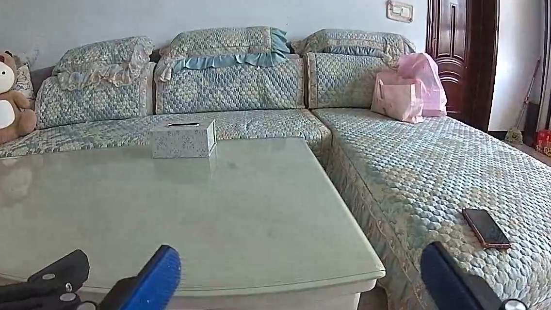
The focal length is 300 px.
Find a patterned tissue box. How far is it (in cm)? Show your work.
Pixel: (187, 138)
Endpoints: (181, 122), (183, 157)
Apparent size = √((183 - 181)² + (157 - 122)²) = 35 px
Real size ≈ 10.3 cm
Depth = focal length × real size / apparent size = 300 × 10.3 / 35 = 88.3 cm
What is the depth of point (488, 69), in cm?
255.8
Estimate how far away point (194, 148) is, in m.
0.831
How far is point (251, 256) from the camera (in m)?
0.451
